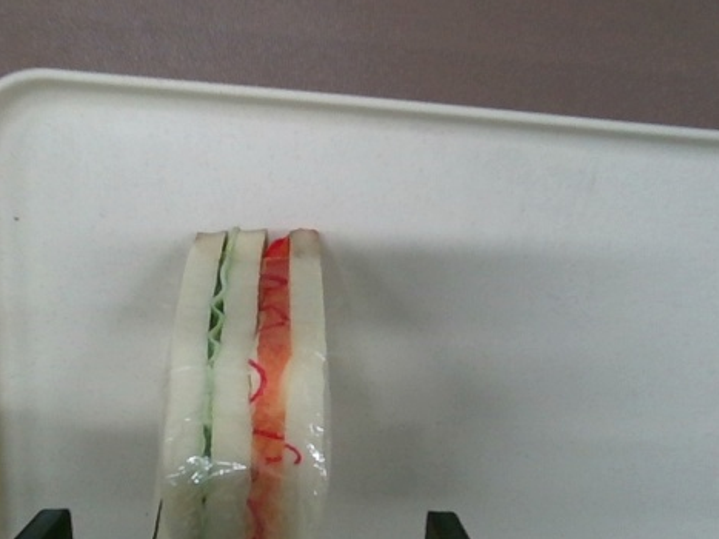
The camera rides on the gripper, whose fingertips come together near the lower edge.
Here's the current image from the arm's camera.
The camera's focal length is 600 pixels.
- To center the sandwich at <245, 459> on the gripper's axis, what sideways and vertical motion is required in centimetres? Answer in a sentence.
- Relative to where the gripper currently aims, the sandwich at <245, 459> lies 0.1 centimetres to the left and 2.3 centimetres up.
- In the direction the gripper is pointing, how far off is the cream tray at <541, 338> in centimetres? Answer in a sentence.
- In the pointing direction, the distance still to close between the jaws and the cream tray at <541, 338> is 8.6 centimetres.
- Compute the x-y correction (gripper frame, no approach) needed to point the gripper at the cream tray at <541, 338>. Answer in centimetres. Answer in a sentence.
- The gripper should go 11.2 centimetres to the right and 3.5 centimetres up.
